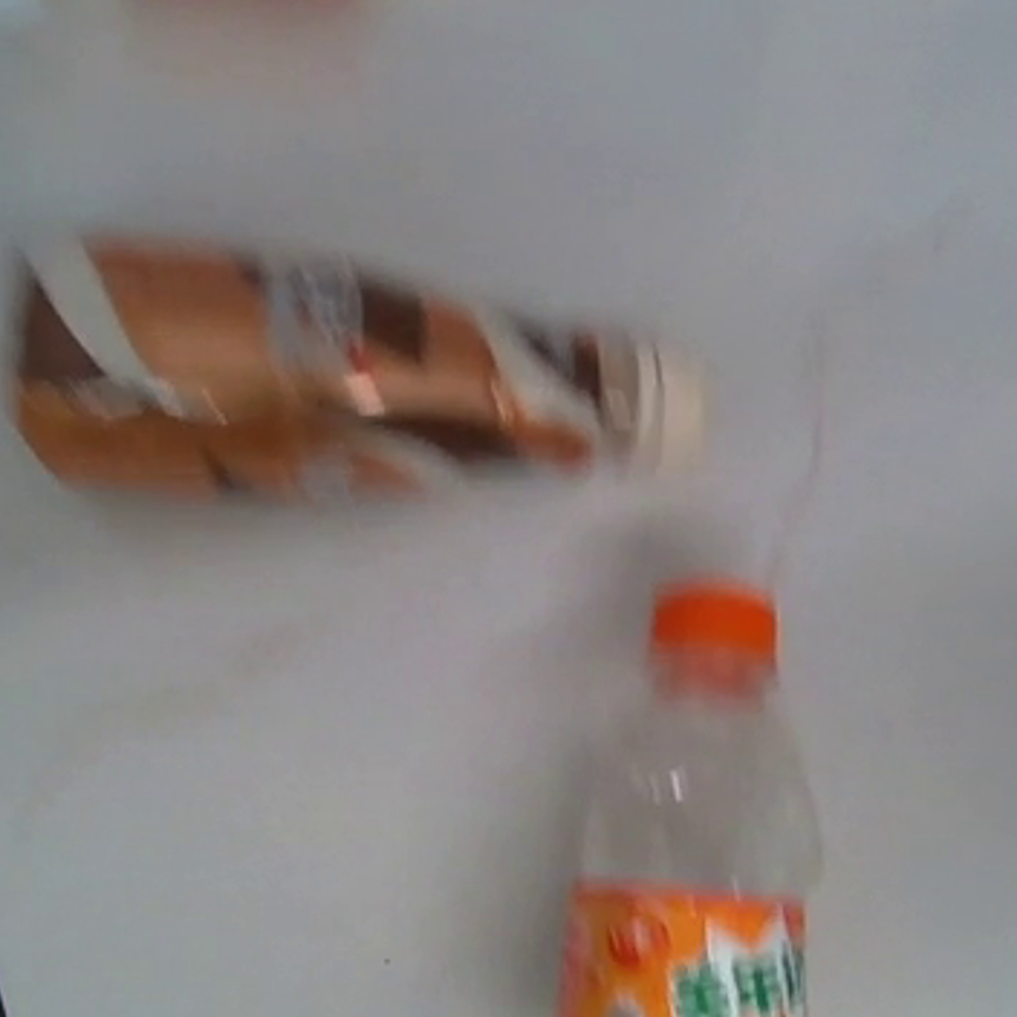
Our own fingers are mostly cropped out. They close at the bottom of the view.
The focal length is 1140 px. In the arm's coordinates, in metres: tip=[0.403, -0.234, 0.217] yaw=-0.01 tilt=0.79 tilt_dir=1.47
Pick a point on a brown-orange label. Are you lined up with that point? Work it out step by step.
Brown-orange label: at (686, 983)
Where the gripper would land if lowered straight down: (493, 973)
Gap right in the picture ≈ 0.035 m
Gap up in the picture ≈ -0.003 m
Picture right, in the arm's axes = (cos(yaw), sin(yaw)) = (cos(-0.01), sin(-0.01)) = (1.000, -0.010)
Picture up, in the arm's axes = (-sin(yaw), cos(yaw)) = (0.010, 1.000)
Move = gap right * picture right + gap up * picture up = 0.035 * (1.000, -0.010) + (-0.003) * (0.010, 1.000) = (0.035, -0.003) m
New position = tip + move = (0.403, -0.234) + (0.035, -0.003) = (0.438, -0.237) m
Length of the move = sqrt(0.035^2 + (-0.003)^2) = 0.035 m
Lined up (within 0.02 m)? 0.035 >= 0.02, so no
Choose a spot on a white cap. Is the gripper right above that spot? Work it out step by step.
White cap: at (671, 385)
Where the gripper would land if lowered straight down: (493, 973)
Gap right in the picture ≈ 0.043 m
Gap up in the picture ≈ 0.138 m
Picture right, in the arm's axes = (cos(yaw), sin(yaw)) = (cos(-0.01), sin(-0.01)) = (1.000, -0.010)
Picture up, in the arm's axes = (-sin(yaw), cos(yaw)) = (0.010, 1.000)
Move = gap right * picture right + gap up * picture up = 0.043 * (1.000, -0.010) + 0.138 * (0.010, 1.000) = (0.044, 0.138) m
New position = tip + move = (0.403, -0.234) + (0.044, 0.138) = (0.447, -0.096) m
Length of the move = sqrt(0.044^2 + 0.138^2) = 0.145 m
Lined up (within 0.02 m)? 0.145 >= 0.02, so no
